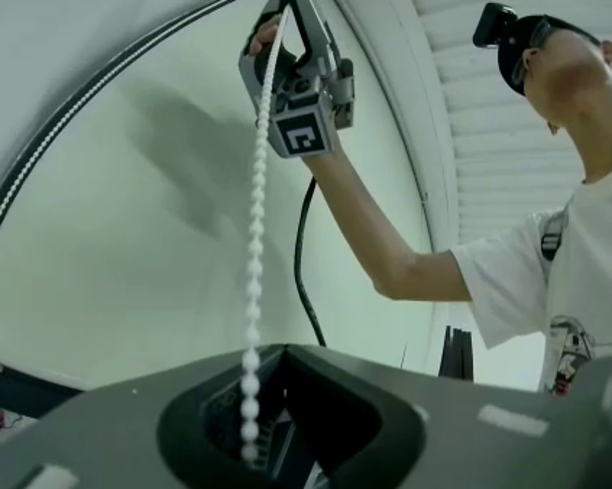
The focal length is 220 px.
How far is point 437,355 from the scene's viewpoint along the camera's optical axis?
224.5 centimetres

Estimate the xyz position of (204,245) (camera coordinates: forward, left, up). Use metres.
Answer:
(0.260, 0.129, -0.001)

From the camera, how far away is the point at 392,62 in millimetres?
949

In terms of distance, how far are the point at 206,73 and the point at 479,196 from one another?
239.1 centimetres

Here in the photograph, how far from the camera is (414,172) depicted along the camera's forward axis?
156.7 centimetres

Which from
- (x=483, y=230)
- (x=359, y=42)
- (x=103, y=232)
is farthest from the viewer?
(x=483, y=230)

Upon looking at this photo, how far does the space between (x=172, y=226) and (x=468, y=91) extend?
1.795 metres

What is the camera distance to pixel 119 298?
6.86 inches

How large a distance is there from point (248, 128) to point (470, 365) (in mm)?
3123

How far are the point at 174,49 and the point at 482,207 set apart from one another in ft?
8.531

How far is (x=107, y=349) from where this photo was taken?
0.158 meters

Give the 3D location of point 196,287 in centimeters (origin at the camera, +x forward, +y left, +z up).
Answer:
(24.8, 13.6, -5.4)

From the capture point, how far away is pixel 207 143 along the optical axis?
26.1 centimetres

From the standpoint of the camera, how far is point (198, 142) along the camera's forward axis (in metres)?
0.251

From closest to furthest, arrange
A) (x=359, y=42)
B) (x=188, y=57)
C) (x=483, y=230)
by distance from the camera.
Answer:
(x=188, y=57) → (x=359, y=42) → (x=483, y=230)

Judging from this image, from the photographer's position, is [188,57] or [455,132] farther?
[455,132]

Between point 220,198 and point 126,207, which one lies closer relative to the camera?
point 126,207

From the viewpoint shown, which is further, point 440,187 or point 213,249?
point 440,187

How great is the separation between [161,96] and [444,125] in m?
1.632

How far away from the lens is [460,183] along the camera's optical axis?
69.08 inches

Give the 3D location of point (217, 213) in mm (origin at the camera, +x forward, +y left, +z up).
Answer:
(276, 118, 42)

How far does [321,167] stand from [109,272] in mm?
281

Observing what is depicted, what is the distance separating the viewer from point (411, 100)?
1.112 meters
